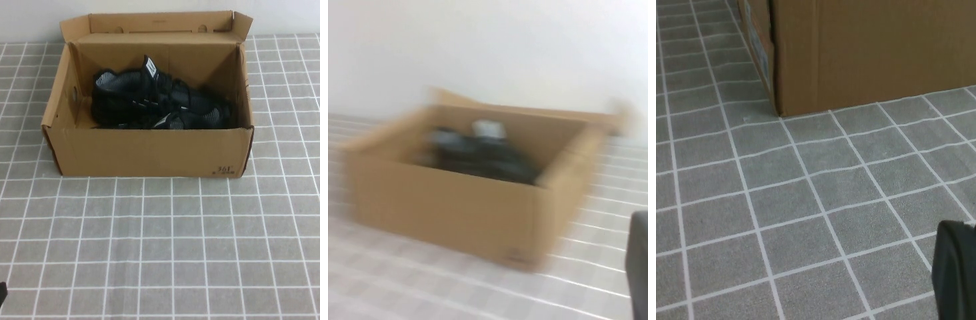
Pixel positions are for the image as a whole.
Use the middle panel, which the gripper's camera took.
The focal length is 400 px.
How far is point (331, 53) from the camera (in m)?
1.05
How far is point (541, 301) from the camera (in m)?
0.44
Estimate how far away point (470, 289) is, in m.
0.46
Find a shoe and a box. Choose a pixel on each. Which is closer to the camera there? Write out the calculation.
Shoe: pixel (481, 156), depth: about 60.8 cm
Box: pixel (461, 207), depth: about 49.5 cm
Compare the depths: 49.5 < 60.8
Closer to the camera: box
